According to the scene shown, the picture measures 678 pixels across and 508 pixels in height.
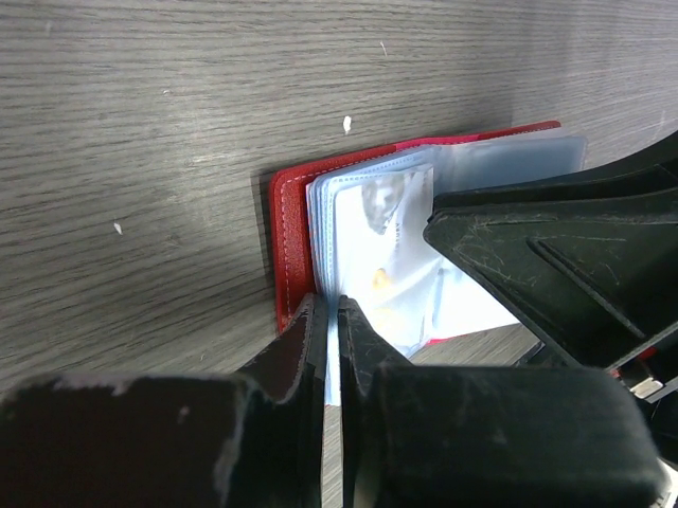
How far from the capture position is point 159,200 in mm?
111

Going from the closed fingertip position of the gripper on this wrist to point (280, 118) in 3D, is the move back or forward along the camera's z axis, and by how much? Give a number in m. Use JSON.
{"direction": "back", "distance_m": 0.023}

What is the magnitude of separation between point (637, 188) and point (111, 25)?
174 millimetres

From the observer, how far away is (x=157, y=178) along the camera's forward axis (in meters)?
0.109

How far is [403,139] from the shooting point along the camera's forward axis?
0.540ft

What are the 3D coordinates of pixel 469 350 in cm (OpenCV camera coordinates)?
(8.0, 5.9, 25.7)

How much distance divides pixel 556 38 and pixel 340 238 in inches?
6.94

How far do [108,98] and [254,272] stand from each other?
64 millimetres

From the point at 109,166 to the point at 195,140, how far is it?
0.023 m

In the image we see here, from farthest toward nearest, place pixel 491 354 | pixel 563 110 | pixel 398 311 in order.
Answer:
1. pixel 491 354
2. pixel 563 110
3. pixel 398 311

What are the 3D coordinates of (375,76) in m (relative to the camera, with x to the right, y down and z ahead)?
(0.012, -0.063, 0.146)

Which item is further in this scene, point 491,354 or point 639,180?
point 491,354

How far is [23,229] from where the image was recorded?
3.65 inches

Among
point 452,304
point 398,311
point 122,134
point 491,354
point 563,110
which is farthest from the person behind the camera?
point 491,354

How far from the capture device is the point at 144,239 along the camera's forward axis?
11.1cm

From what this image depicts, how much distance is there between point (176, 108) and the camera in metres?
0.107

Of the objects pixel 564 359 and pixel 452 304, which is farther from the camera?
pixel 452 304

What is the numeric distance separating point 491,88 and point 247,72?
126 millimetres

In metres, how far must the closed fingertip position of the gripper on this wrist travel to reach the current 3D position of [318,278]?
0.012

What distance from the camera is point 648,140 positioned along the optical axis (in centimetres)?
37.1

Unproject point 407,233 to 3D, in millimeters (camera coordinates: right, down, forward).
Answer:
(26, -9, 163)

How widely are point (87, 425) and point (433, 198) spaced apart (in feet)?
0.503

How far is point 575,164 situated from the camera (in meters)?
0.191

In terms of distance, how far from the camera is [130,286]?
0.112 m

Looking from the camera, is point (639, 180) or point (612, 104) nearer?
point (639, 180)

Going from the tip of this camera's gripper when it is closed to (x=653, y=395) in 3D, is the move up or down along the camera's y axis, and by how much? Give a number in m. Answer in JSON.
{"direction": "down", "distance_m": 0.030}

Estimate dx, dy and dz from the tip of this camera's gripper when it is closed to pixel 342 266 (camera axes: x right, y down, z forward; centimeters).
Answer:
(0.4, -1.5, -0.4)
